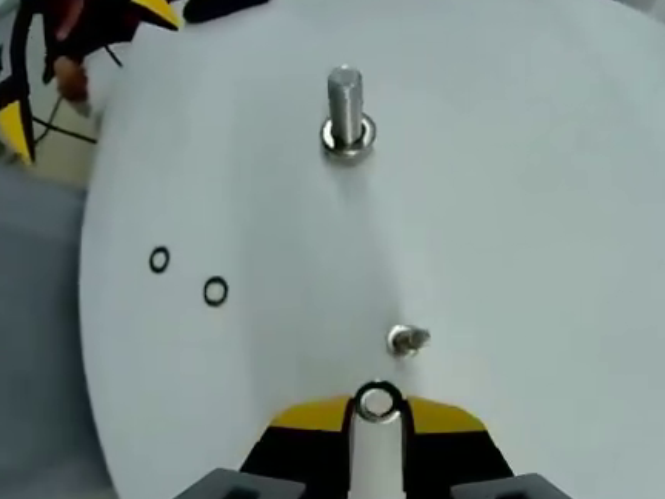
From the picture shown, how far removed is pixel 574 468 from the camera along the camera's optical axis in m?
0.136

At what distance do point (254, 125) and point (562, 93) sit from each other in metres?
0.279

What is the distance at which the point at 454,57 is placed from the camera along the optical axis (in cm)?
24.3

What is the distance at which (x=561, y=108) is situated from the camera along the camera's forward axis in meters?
0.220

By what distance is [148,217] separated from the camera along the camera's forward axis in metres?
0.219

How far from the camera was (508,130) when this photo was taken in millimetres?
215

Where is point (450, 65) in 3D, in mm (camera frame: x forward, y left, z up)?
(240, -99, 163)

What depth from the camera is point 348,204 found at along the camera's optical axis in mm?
206

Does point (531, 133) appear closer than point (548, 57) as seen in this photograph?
Yes

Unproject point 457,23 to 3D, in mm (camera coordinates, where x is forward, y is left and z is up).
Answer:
(260, -122, 235)

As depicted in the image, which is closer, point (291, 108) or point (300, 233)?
point (300, 233)

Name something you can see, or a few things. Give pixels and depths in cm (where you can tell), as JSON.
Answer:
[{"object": "small bolt", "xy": [407, 338]}, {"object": "large bolt", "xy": [345, 113], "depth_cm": 17.3}]

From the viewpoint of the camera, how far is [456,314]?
0.179m

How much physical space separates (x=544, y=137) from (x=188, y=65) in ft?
1.100

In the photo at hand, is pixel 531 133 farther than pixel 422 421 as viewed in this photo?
Yes

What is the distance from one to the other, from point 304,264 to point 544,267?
15.6 centimetres

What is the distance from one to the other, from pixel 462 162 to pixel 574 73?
0.205 m

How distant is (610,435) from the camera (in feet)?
0.452
